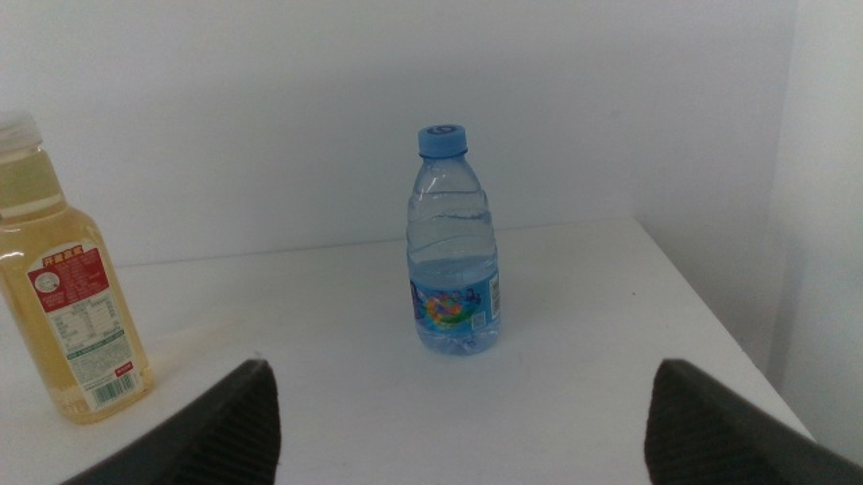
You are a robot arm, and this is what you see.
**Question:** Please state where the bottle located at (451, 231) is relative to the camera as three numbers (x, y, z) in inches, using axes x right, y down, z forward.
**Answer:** (0.5, -0.3, 16.1)

